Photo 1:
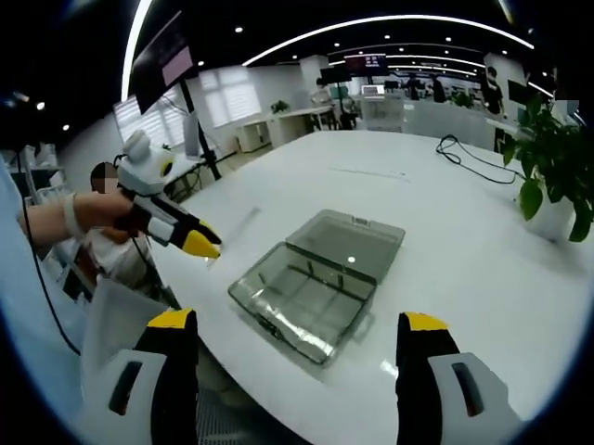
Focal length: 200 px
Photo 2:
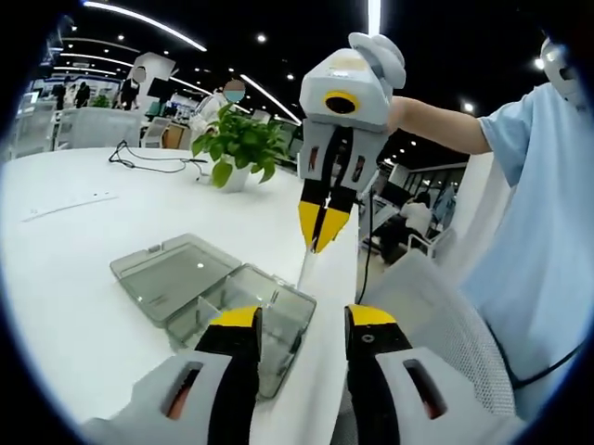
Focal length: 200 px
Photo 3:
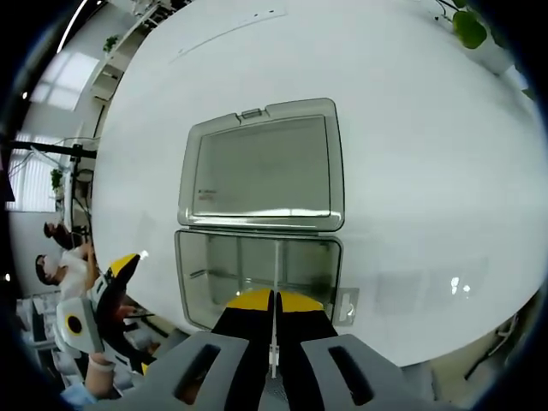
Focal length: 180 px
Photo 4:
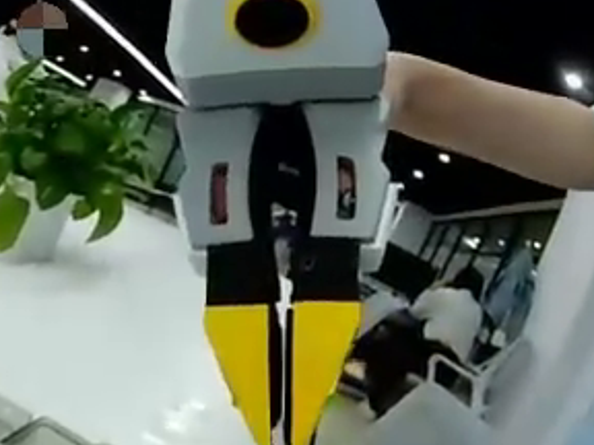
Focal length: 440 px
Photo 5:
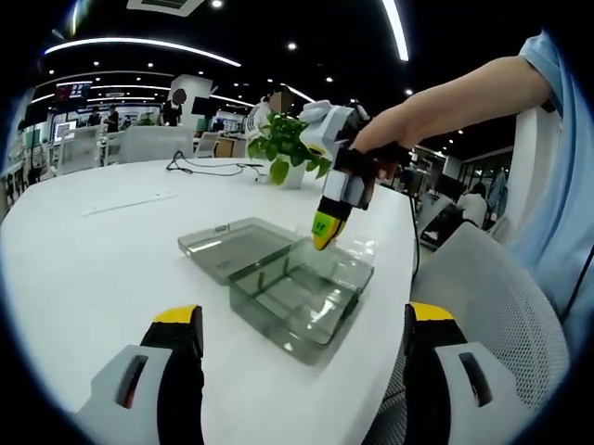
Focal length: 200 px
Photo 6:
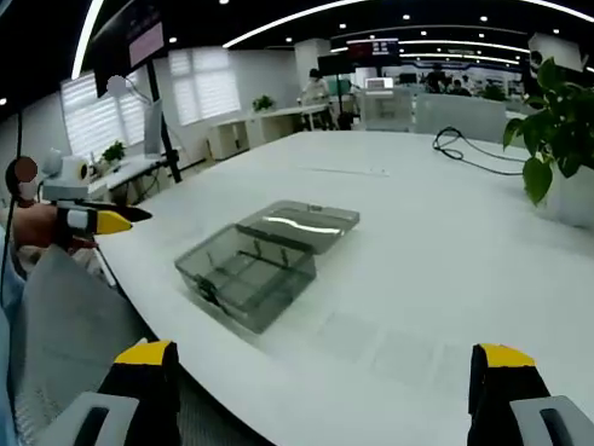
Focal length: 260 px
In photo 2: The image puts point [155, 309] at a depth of one hundred fifty millimetres.
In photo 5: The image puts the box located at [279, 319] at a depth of one hundred fifty-five millimetres.
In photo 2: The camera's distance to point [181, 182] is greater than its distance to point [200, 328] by three hundred ninety-five millimetres.
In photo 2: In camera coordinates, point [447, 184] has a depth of three thousand six hundred ninety-six millimetres.
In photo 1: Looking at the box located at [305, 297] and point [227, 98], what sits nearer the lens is the box located at [305, 297].
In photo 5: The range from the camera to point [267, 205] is five hundred forty-six millimetres.
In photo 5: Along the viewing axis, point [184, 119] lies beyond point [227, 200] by two thousand nine hundred ten millimetres.
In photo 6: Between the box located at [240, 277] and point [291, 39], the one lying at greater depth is point [291, 39].
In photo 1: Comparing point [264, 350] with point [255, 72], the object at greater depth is point [255, 72].
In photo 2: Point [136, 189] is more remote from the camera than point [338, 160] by two hundred one millimetres.
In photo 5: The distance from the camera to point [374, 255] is four hundred twelve millimetres.
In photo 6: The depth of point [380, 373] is one hundred eighty-nine millimetres.
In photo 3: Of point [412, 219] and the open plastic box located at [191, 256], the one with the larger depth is the open plastic box located at [191, 256].
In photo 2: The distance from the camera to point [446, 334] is one hundred seventy-two millimetres.
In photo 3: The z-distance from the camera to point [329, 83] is one hundred sixty-seven millimetres.
